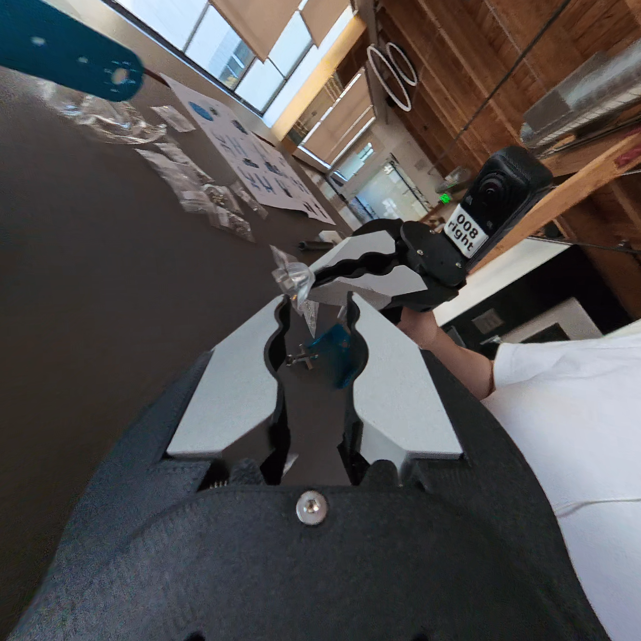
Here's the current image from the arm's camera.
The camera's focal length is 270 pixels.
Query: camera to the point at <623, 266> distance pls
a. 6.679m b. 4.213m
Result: b.
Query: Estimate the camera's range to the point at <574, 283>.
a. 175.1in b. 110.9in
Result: a.
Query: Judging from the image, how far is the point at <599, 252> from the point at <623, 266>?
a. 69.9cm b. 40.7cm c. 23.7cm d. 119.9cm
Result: b.
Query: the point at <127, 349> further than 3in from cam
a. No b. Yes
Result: b.
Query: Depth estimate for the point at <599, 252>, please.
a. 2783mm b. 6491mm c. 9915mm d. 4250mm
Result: d.
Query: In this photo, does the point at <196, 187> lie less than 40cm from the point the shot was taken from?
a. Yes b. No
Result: a.
